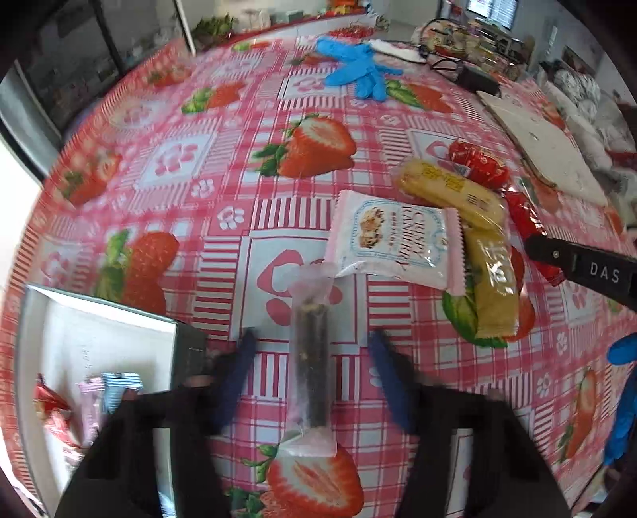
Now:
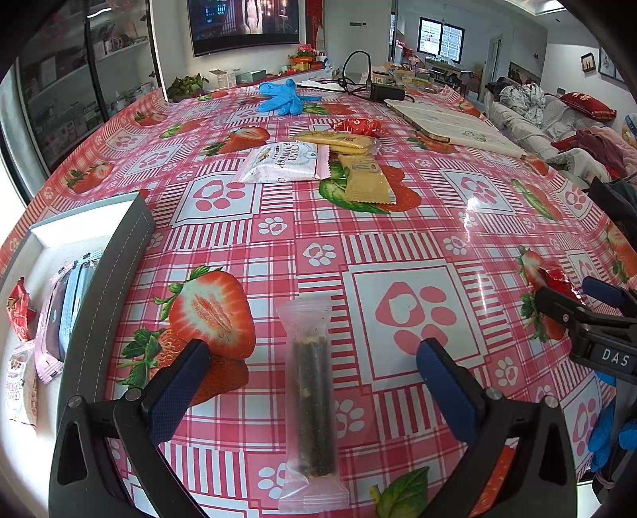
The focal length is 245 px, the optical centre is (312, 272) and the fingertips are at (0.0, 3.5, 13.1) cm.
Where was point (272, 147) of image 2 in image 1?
[385, 212]
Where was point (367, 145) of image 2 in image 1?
[501, 220]
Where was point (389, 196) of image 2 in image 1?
[515, 322]
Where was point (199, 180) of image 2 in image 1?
[260, 241]
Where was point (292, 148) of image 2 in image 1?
[415, 220]
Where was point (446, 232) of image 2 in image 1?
[542, 370]
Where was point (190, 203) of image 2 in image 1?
[256, 301]
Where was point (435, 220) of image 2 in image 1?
[539, 352]
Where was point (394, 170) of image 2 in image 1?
[515, 256]
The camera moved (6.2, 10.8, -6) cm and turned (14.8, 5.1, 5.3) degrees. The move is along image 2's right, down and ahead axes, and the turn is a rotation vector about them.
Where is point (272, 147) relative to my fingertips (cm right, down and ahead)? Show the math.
Match in image 1: (385, 212)
Lens distortion: too large to triangulate
Depth: about 19.3 cm
Right of the camera: about -3.5 cm
Down from the camera: about -10.9 cm
From the fingertips = (right, down, depth) - fingertips = (-3.5, -10.9, 19.3) - (0.0, 3.5, 13.1) = (-3.5, -14.4, 6.2) cm
Between the fingers? no
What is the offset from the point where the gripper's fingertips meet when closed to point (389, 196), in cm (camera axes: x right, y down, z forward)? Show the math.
Match in image 1: (515, 322)
Lens distortion: too large to triangulate
Depth: about 17.1 cm
Right of the camera: about 5.8 cm
Down from the camera: about -5.7 cm
From the fingertips = (right, down, depth) - fingertips = (5.8, -5.7, 17.1) - (0.0, 3.5, 13.1) = (5.8, -9.2, 4.0) cm
Between the fingers? no
